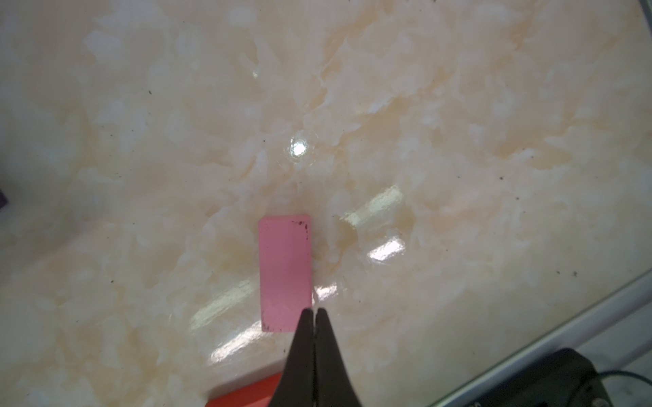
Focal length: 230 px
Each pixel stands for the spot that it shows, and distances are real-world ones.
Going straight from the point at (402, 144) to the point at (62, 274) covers 22.7cm.
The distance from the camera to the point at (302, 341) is 7.5cm.
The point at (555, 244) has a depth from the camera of 14.8cm.
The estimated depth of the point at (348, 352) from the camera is 14.9cm.
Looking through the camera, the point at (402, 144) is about 14.3cm away.
